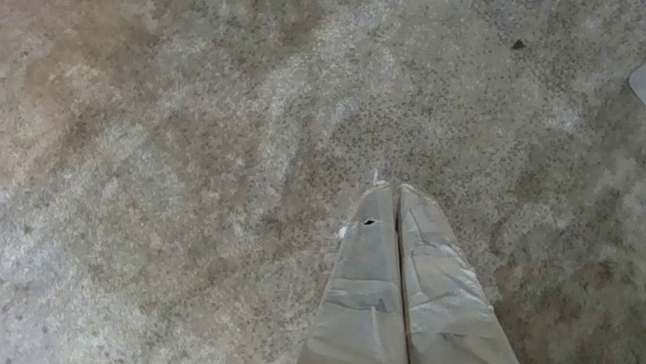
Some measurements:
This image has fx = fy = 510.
Estimate the true distance between the spot at pixel (169, 209) and the spot at pixel (221, 363). Use cm. Round it. Write numbers in words.
=> eighteen centimetres
Estimate the camera's range to the spot at pixel (317, 137). Use cm. Round it. Write numbers in words.
=> fifty-seven centimetres
What is the direct line distance between the spot at pixel (366, 108) and the spot at pixel (317, 137) in cm? Round it. Write numbers in words.
=> six centimetres
please estimate depth for the spot at pixel (169, 209)
Use cm. Round it. Write numbers in words.
=> fifty-seven centimetres
Estimate depth: the spot at pixel (221, 363). Use cm. Round it. Write numbers in words.
=> fifty-six centimetres
Distance from the spot at pixel (68, 2) to the spot at pixel (331, 118) in cm? Round it. Write numbers in words.
=> thirty-one centimetres
What distance separates the spot at pixel (331, 118) from the camera in cm? Round it. Write numbers in words.
=> fifty-seven centimetres
Would you say the spot at pixel (68, 2) sits under 27 centimetres away from the camera? (yes/no)
=> no
